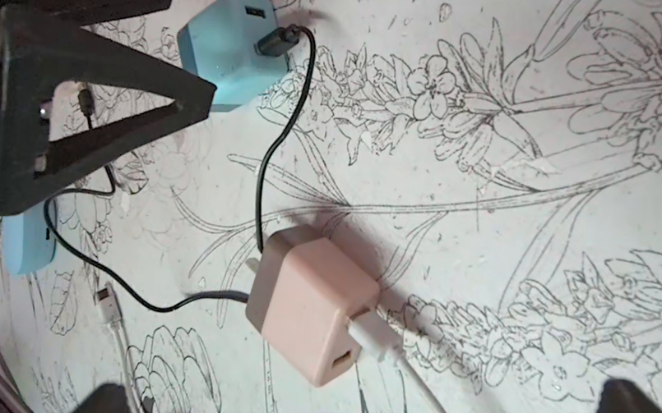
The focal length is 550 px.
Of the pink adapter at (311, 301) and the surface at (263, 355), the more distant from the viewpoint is the surface at (263, 355).
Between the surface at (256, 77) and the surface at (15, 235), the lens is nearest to the surface at (256, 77).
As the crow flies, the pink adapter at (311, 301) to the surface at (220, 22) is 118 millimetres.
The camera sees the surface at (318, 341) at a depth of 220 millimetres.
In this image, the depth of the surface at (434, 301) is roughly 213 millimetres.
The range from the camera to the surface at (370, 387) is 240 millimetres.
